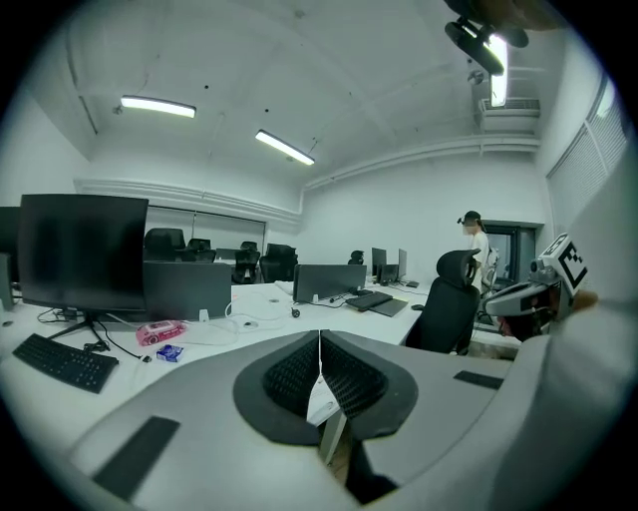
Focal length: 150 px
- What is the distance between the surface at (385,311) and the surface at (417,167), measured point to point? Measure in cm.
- 276.4 centimeters
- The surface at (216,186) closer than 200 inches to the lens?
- Yes
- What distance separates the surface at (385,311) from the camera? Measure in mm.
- 843 millimeters
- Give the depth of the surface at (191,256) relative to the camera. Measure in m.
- 1.069 meters
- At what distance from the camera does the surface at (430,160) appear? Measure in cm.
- 203.2 centimeters
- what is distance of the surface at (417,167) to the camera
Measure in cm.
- 220.5 centimeters
